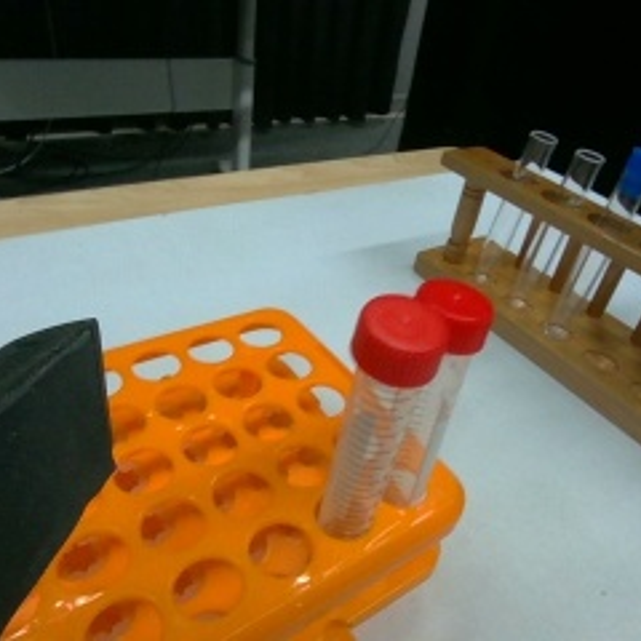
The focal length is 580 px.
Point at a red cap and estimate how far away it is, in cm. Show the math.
Location: (463, 305)
Opposite edges: (442, 278), (479, 346)
Apparent size = √((479 − 442)² + (346 − 278)²) = 77 px
Actual size ≈ 2.0 cm
Distance = focal length × actual size / apparent size = 580 × 2.0 / 77 = 15.1 cm
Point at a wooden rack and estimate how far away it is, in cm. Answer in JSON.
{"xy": [610, 364], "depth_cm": 31.8}
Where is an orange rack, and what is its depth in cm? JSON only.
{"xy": [196, 556], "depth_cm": 15.9}
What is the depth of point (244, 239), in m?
0.40
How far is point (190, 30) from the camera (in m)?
1.90
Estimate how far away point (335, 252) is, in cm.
40.2
